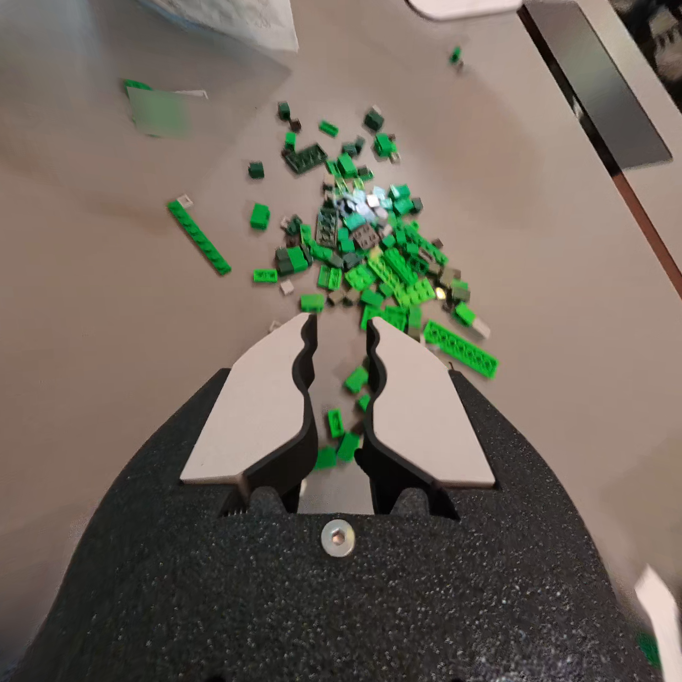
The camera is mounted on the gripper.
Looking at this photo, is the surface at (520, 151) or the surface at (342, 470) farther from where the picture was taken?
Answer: the surface at (520, 151)
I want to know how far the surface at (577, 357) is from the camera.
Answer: around 24.4 cm
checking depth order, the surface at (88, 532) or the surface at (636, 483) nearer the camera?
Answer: the surface at (88, 532)
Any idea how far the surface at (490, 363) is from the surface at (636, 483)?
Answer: around 15.3 cm
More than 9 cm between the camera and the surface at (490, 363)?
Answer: yes
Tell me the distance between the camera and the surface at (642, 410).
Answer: around 24.5 cm
